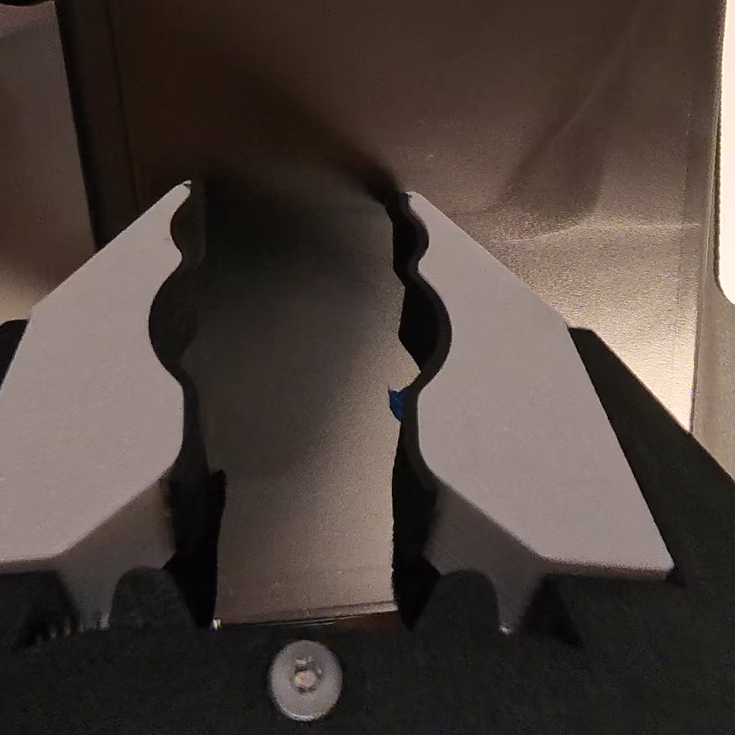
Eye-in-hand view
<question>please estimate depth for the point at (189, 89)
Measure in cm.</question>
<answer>It's about 13.5 cm away.</answer>
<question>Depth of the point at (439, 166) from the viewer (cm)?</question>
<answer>Around 15.0 cm.</answer>
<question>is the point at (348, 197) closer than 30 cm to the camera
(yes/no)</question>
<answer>Yes</answer>
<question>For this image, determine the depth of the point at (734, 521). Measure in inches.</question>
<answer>Somewhere near 3.0 in.</answer>
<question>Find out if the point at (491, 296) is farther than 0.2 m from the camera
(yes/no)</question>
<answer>No</answer>
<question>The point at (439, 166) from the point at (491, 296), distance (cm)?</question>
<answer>~6.1 cm</answer>
